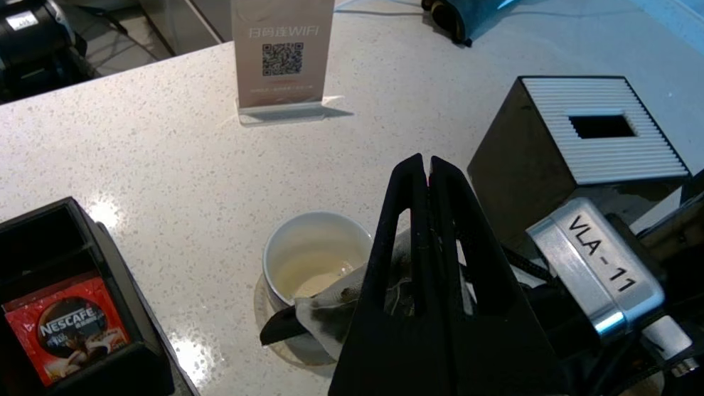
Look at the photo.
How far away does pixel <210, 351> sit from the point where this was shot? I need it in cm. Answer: 40.7
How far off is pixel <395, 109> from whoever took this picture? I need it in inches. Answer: 23.6
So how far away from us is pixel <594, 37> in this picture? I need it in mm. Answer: 787
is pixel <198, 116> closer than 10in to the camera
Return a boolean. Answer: False
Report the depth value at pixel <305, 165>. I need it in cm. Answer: 52.9
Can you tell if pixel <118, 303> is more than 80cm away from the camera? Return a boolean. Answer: False
